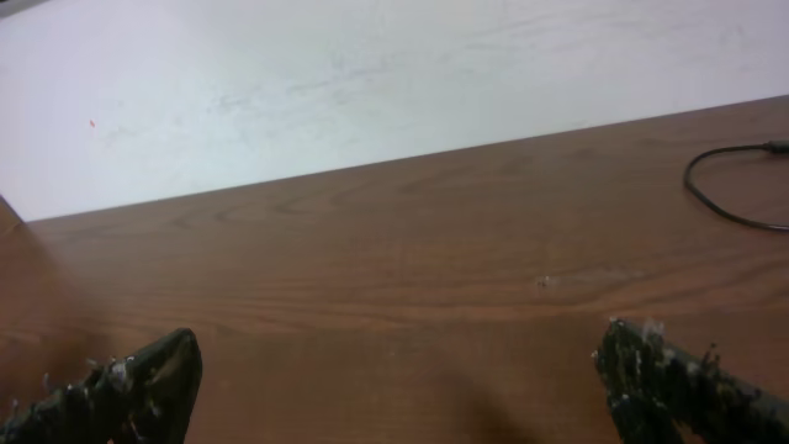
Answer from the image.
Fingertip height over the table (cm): 17.0
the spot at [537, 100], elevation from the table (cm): 5.3
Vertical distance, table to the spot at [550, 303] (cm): 0.0
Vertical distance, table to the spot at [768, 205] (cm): 0.0
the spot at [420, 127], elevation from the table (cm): 4.4
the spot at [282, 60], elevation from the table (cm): 18.5
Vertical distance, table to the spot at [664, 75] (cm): 5.4
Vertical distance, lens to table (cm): 24.7
